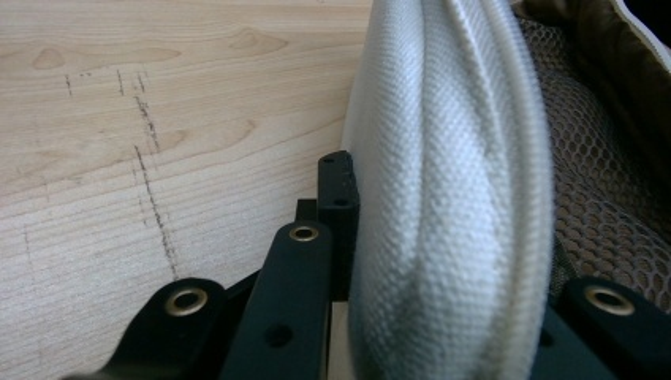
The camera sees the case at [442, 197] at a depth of 6.5 cm.
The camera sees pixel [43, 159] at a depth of 13.3 cm.
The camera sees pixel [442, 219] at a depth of 6.4 cm.
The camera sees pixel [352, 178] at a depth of 9.9 cm.
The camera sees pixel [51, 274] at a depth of 11.4 cm.
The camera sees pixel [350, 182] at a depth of 9.7 cm.
